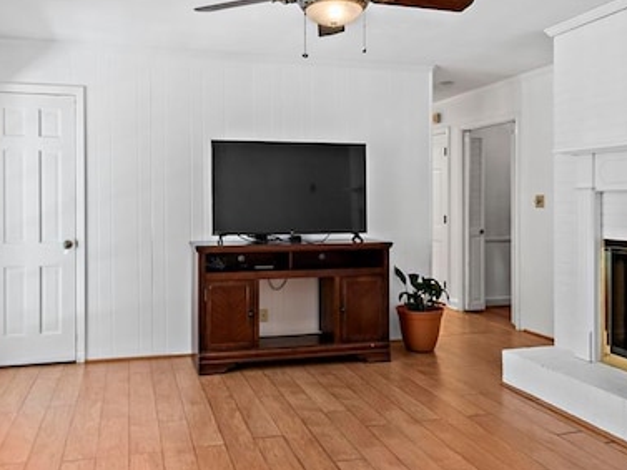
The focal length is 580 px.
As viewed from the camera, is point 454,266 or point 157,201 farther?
point 454,266

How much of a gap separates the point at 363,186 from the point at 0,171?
2.78 m

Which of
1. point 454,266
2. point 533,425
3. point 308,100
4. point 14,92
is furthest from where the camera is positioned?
point 454,266

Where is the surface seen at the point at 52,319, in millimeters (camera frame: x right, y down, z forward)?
(-1983, 645, 4234)

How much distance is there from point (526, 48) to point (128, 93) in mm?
3113

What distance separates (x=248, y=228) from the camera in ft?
14.5

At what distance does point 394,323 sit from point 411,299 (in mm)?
308

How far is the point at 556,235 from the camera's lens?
4391 mm

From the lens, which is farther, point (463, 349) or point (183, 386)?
point (463, 349)

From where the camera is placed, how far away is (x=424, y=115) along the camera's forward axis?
524 cm

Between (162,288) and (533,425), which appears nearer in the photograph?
(533,425)

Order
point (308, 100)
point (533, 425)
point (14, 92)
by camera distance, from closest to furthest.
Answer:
point (533, 425), point (14, 92), point (308, 100)

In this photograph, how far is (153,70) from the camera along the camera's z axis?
4436mm

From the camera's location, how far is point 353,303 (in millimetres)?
4489

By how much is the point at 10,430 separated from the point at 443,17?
3.60 meters

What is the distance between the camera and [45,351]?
4226mm

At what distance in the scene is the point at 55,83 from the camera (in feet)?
13.7

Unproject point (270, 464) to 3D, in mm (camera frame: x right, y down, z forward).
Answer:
(-211, 1083, 2760)

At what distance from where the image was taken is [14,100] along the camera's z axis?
4085 mm

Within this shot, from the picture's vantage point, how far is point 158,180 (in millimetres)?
4471

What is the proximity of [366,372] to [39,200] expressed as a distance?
2743 mm

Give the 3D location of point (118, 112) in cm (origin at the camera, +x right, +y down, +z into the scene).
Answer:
(-151, -96, 435)

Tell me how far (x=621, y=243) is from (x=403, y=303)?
189 centimetres
